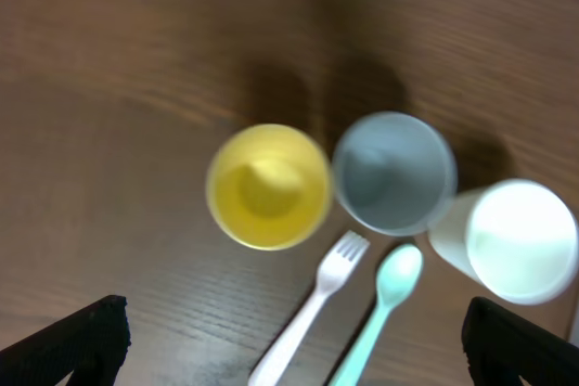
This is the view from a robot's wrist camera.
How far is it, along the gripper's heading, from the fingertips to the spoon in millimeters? 176
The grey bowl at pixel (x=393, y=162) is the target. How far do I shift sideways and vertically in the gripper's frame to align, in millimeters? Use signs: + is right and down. [+89, +38]
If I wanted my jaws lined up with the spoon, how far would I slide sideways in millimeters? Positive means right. +98
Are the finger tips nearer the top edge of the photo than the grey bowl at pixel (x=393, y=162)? no
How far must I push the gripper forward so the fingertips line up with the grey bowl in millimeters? 213
